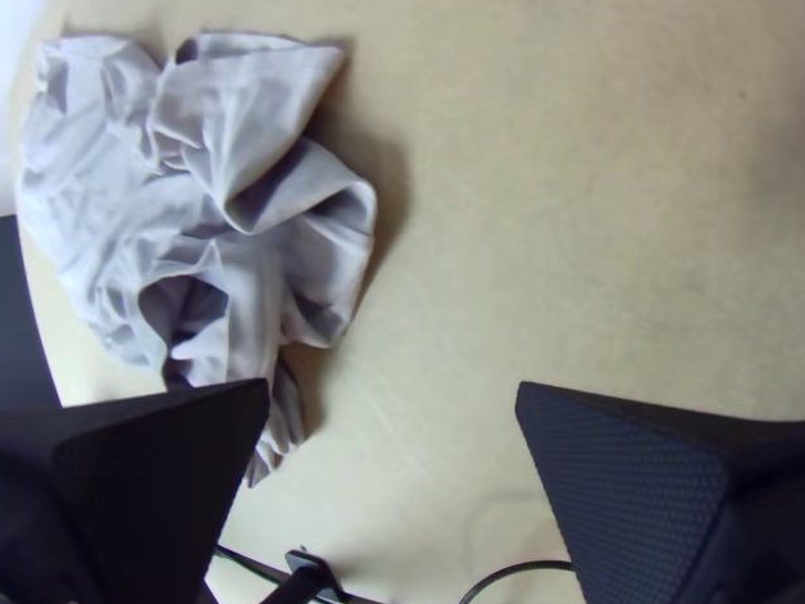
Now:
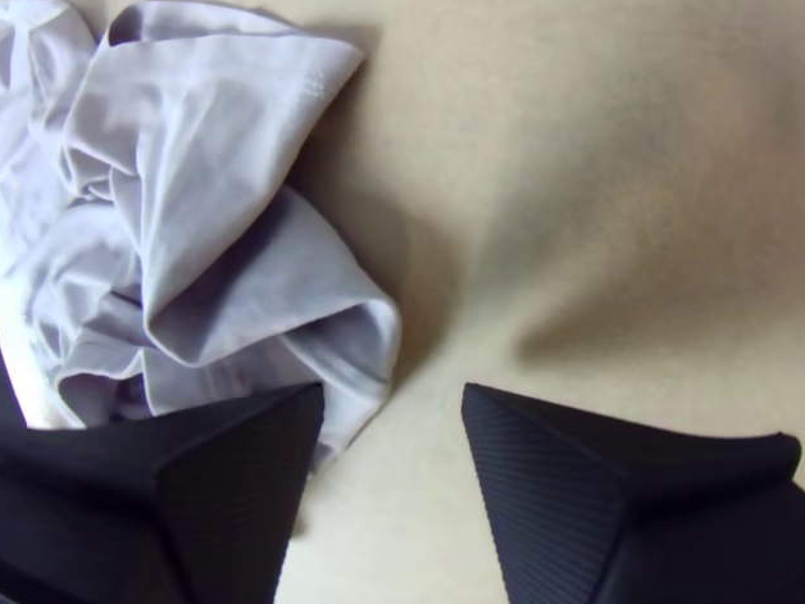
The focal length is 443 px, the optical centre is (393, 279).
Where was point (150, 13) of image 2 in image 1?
[204, 42]
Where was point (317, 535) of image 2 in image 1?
[336, 420]
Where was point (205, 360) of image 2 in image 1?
[259, 229]
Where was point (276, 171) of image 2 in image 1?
[299, 120]
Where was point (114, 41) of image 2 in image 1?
[179, 61]
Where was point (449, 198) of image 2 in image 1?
[401, 126]
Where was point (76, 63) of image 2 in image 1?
[145, 80]
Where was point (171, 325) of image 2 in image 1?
[235, 214]
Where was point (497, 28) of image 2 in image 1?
[419, 27]
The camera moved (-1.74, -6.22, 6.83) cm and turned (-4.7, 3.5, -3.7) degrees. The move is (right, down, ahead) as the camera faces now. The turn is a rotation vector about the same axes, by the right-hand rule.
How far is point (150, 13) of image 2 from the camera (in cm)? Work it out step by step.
In image 1: (204, 42)
Lens distortion: too large to triangulate
Depth by eye ≈ 14.5 cm
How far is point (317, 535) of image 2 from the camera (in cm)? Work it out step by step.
In image 1: (336, 420)
Lens distortion: too large to triangulate
Depth by eye ≈ 18.0 cm
